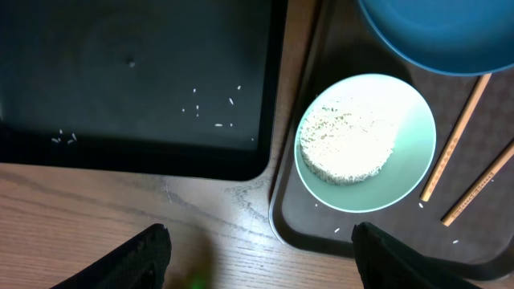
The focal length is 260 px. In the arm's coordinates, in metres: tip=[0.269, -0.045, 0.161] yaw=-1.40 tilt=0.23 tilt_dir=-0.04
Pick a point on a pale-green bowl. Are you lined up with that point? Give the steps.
Pale-green bowl: at (363, 197)
Spot straight below the gripper: (249, 140)
Offset right in the picture ≈ 0.107 m
Offset up in the picture ≈ -0.049 m
Picture right, in the arm's axes = (cos(yaw), sin(yaw)) = (cos(-1.40), sin(-1.40)) = (0.170, -0.985)
Picture up, in the arm's axes = (-sin(yaw), cos(yaw)) = (0.985, 0.170)
Move = offset right × picture right + offset up × picture up = 0.107 × (0.170, -0.985) + (-0.049) × (0.985, 0.170) = (-0.030, -0.114) m
New position = tip + move = (0.269, -0.045) + (-0.030, -0.114) = (0.239, -0.159) m
Length of the move = √((-0.030)² + (-0.114)²) = 0.118 m
Lined up (within 0.02 m)? 0.118 ≥ 0.02, so no
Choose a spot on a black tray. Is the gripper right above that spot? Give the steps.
Black tray: at (108, 60)
Spot straight below the gripper: (249, 140)
Offset right in the picture ≈ -0.130 m
Offset up in the picture ≈ 0.075 m
Picture right, in the arm's axes = (cos(yaw), sin(yaw)) = (cos(-1.40), sin(-1.40)) = (0.170, -0.985)
Picture up, in the arm's axes = (-sin(yaw), cos(yaw)) = (0.985, 0.170)
Move = offset right × picture right + offset up × picture up = -0.130 × (0.170, -0.985) + 0.075 × (0.985, 0.170) = (0.052, 0.141) m
New position = tip + move = (0.269, -0.045) + (0.052, 0.141) = (0.321, 0.096) m
Length of the move = √(0.052² + 0.141²) = 0.150 m
Lined up (within 0.02 m)? 0.150 ≥ 0.02, so no
